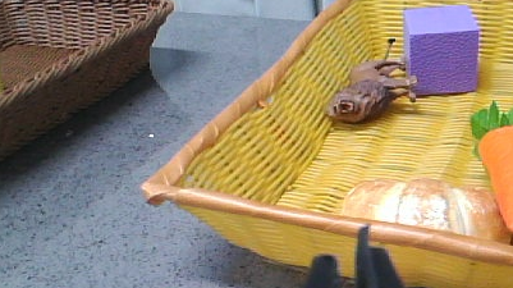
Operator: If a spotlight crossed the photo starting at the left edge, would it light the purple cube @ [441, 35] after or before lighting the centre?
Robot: After
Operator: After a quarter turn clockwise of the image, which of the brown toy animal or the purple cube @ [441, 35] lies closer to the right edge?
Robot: The purple cube
